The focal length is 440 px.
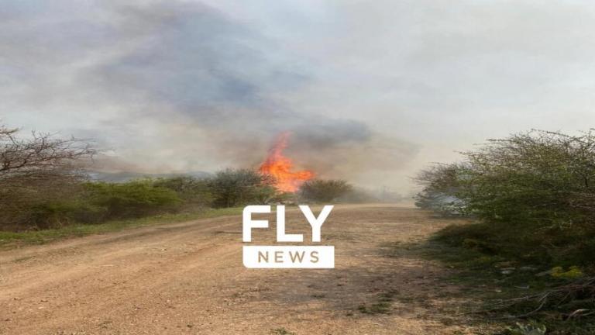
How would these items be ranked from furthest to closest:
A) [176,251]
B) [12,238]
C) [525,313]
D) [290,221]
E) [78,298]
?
[290,221] → [12,238] → [176,251] → [78,298] → [525,313]

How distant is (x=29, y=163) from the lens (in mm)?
11805

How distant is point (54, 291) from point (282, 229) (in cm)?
741

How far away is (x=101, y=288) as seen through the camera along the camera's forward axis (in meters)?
6.06

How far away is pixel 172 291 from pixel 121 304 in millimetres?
783

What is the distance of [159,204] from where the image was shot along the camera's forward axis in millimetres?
20031

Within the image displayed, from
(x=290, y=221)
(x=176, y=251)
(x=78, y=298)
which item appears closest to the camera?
(x=78, y=298)

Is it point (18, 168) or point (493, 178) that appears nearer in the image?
point (493, 178)

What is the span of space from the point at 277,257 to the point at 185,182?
17.9 m

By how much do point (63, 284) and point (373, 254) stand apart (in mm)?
5545

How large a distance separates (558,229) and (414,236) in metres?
4.73

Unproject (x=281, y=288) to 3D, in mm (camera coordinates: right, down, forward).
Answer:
(-218, 1665, 6016)

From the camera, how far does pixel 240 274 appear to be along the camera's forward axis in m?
6.91

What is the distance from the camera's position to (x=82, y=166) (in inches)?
514

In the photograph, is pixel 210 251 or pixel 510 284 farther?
pixel 210 251

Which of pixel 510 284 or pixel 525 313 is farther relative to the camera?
pixel 510 284

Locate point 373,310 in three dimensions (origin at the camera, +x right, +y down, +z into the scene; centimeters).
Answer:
(87, 162, 497)

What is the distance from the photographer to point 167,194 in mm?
20250

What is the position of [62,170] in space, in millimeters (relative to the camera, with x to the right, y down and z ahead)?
(-6675, 99, 12438)

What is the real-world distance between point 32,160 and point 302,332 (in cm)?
1058

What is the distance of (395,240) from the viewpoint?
1102 cm

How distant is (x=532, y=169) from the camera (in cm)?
689

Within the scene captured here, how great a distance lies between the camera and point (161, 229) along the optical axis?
13148mm
